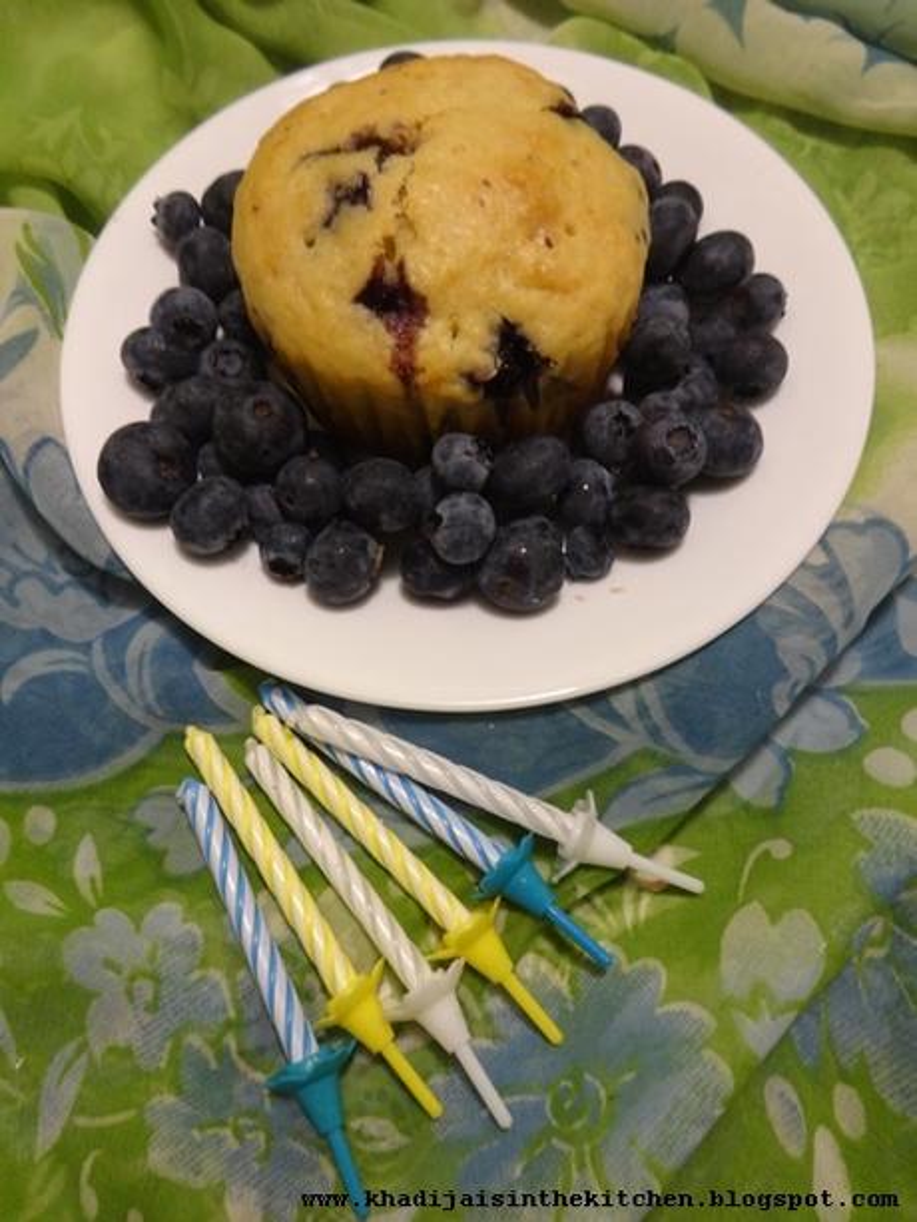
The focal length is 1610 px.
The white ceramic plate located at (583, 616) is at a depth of 0.308 metres.
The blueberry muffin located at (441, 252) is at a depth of 0.297 metres.
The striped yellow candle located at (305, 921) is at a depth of 0.290 metres.
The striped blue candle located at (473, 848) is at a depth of 0.294 metres.
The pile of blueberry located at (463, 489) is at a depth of 0.302 metres.
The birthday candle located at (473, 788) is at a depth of 0.298 metres.
